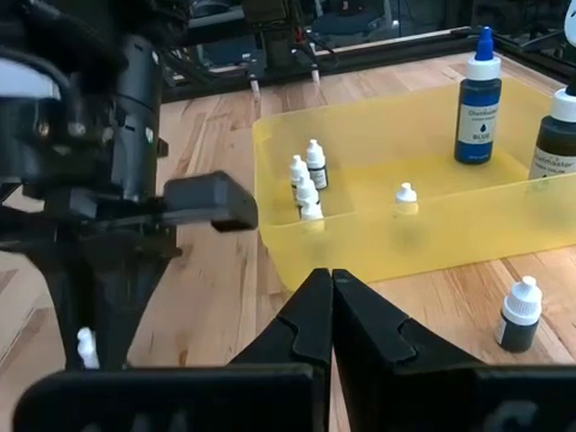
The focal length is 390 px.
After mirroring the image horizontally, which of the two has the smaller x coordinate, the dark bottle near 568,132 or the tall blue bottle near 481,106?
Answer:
the dark bottle
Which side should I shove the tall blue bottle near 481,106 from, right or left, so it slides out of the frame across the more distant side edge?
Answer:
right
